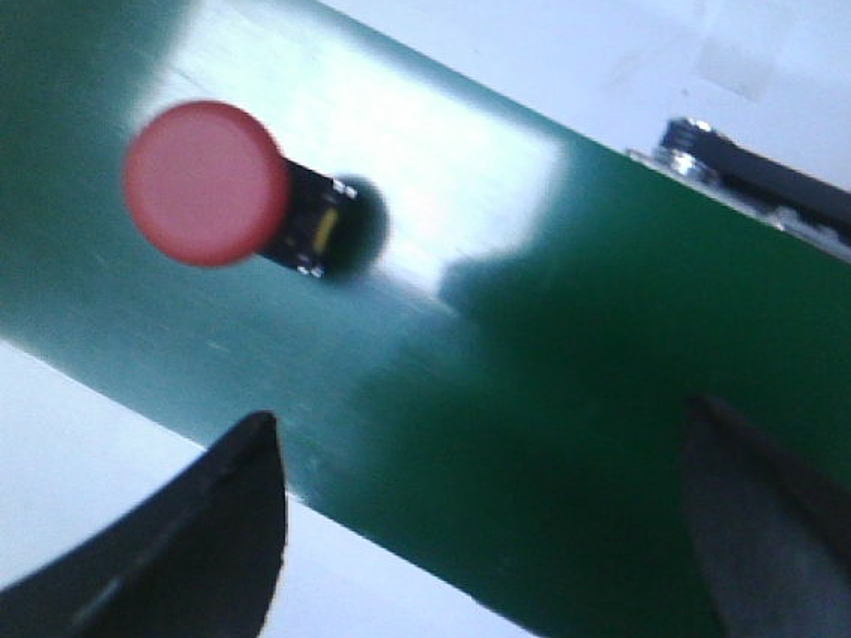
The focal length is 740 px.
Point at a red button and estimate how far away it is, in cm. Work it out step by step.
Position in the image: (204, 171)
Endpoints: (160, 116), (251, 252)
Apparent span = sqrt((251 - 160)^2 + (252 - 116)^2) = 164 px
True span: about 3.5 cm
Depth = focal length * true span / apparent span = 740 * 3.5 / 164 = 15.8 cm
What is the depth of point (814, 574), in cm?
7.5
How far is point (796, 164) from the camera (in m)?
0.30
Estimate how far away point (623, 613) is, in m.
0.23
